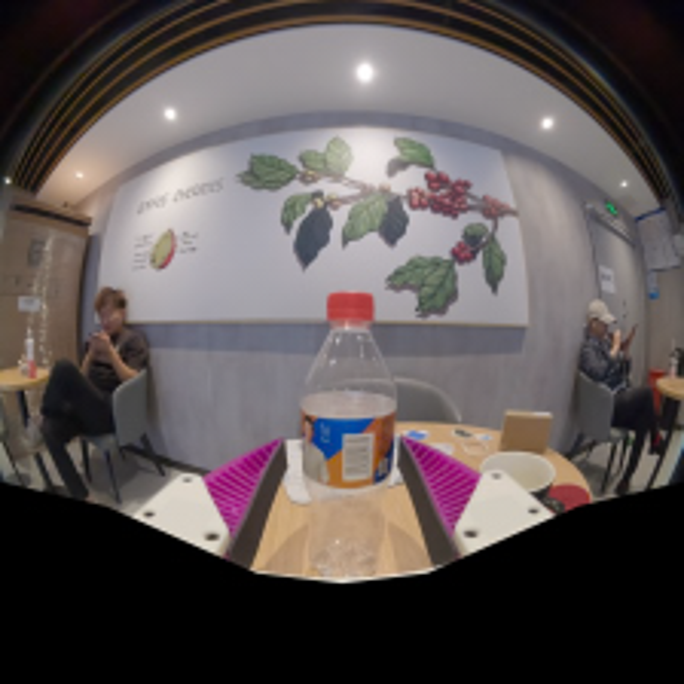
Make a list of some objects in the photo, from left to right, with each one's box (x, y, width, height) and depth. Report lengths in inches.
gray chair: [79, 369, 86, 135], 41.2 in
botanical wall picture: [238, 137, 278, 181], 51.2 in
white napkin: [284, 440, 168, 64], 13.5 in
red round object: [327, 293, 49, 28], 6.7 in
gray chair: [394, 376, 67, 48], 44.8 in
white bowl: [479, 452, 77, 43], 7.8 in
brown cardboard box: [498, 412, 55, 43], 15.6 in

